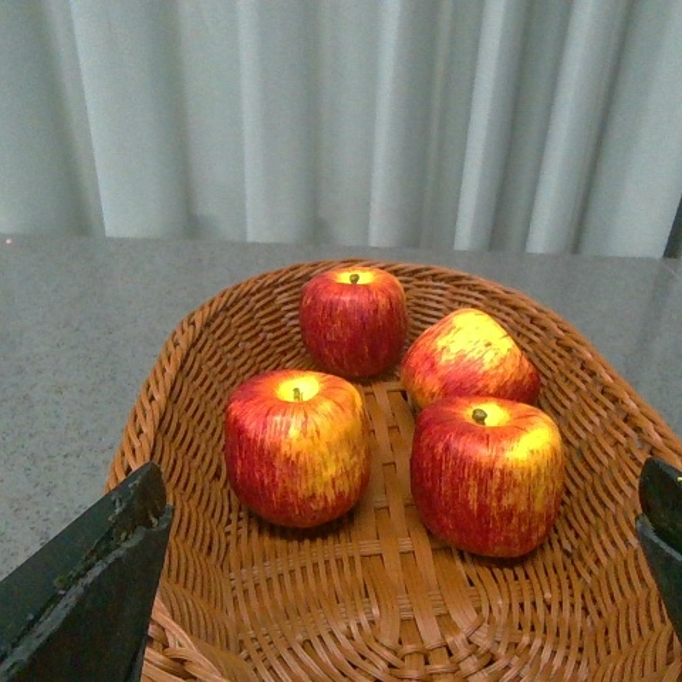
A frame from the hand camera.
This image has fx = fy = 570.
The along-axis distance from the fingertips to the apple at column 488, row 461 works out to 0.09 meters.
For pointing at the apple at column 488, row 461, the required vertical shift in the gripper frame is down.
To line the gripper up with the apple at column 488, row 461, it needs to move 0.05 meters to the right.
